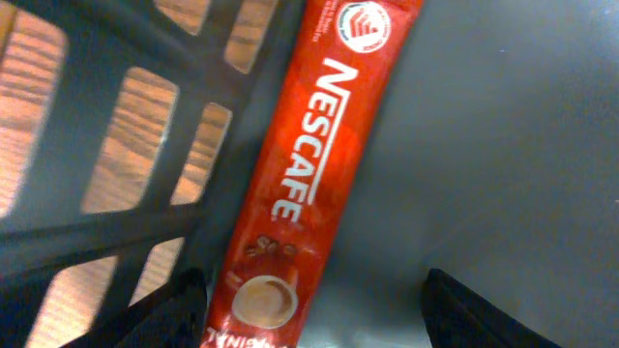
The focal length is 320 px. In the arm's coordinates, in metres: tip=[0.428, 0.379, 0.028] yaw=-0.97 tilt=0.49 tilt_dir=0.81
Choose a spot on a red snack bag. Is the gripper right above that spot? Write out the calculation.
Red snack bag: pixel (353, 30)
Where the gripper would land: (308, 285)
Error right in the picture ≈ 0.013 m
Error up in the picture ≈ 0.071 m
Picture right, in the arm's axes = (cos(yaw), sin(yaw)) = (cos(-0.97), sin(-0.97)) = (0.565, -0.825)
Picture up, in the arm's axes = (-sin(yaw), cos(yaw)) = (0.825, 0.565)
Move = error right · picture right + error up · picture up = 0.013 · (0.565, -0.825) + 0.071 · (0.825, 0.565) = (0.066, 0.029) m
Goal = tip + move = (0.428, 0.379) + (0.066, 0.029) = (0.494, 0.408) m
Distance to move = √(0.066² + 0.029²) = 0.072 m
Lined up (within 0.02 m)? 0.072 ≥ 0.02, so no
